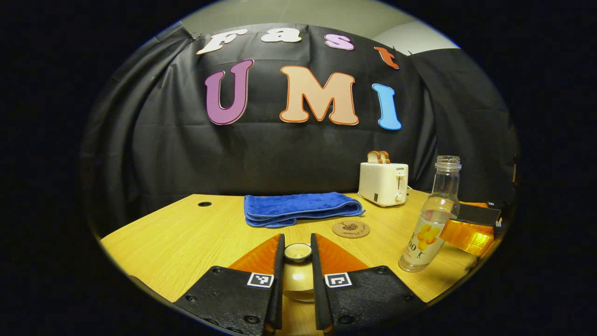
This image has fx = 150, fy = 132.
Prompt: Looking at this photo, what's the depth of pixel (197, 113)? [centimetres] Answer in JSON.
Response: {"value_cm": 50.9}

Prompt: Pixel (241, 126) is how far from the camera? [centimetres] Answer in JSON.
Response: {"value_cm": 55.8}

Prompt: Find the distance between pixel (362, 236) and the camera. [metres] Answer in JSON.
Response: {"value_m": 0.259}

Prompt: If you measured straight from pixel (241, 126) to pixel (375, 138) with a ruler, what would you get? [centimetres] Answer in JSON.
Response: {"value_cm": 58.9}

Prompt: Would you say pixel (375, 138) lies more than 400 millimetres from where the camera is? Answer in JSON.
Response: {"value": true}

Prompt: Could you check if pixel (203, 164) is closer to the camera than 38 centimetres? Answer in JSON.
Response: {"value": false}

